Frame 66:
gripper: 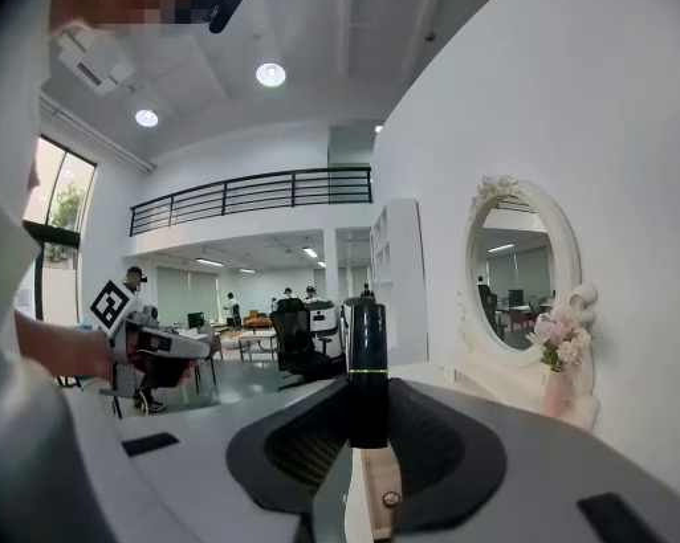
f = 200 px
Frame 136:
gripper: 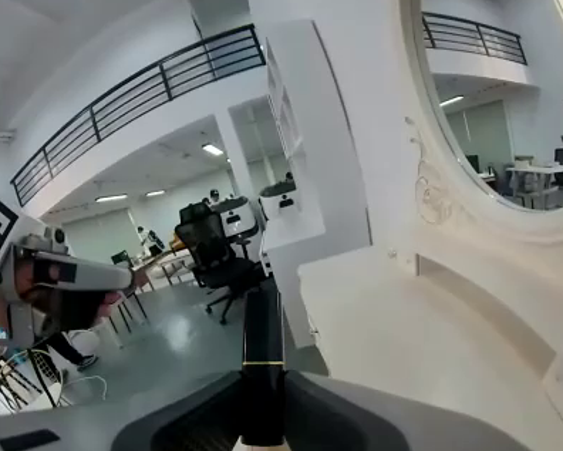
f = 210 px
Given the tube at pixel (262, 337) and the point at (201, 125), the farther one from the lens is the point at (201, 125).
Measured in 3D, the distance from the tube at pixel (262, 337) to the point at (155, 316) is 3.09 m.
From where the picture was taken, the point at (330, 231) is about 1.18 m away.
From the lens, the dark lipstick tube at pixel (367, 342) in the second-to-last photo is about 0.11 m away.
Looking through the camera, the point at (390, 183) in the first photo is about 2.39 m away.
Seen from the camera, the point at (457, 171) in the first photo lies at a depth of 0.85 m.
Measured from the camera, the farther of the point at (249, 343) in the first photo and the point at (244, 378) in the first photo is the point at (249, 343) in the first photo.
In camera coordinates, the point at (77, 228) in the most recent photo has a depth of 3.79 m.
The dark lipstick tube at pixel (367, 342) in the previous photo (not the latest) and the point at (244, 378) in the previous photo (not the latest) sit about 3.48 m from each other.
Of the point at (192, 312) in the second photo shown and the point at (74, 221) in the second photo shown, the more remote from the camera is the point at (74, 221) in the second photo shown.
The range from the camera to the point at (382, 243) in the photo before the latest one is 1.85 m.
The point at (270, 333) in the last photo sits 0.10 m from the camera.
